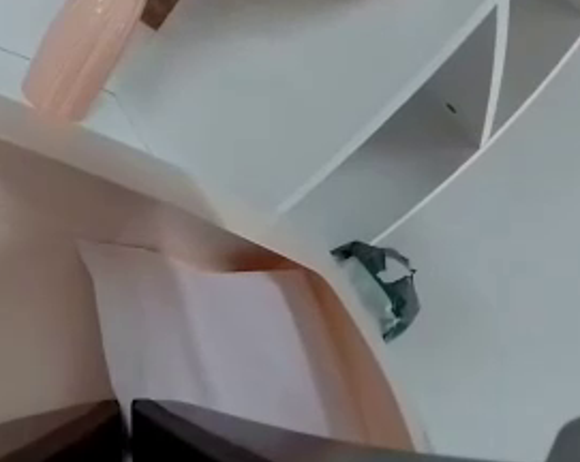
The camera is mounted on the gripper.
Query: I want to know how far the surface at (22,283) is from the camera. Tell me briefly.
Result: 8.4 cm, roughly.
Query: From where this photo was taken, how far away is the surface at (28,240)? Answer in a sentence.
Result: It's about 9.9 cm away.
Query: How far back from the lens is the surface at (362,349)? Answer in a sentence.
Result: Its depth is about 18.1 cm.
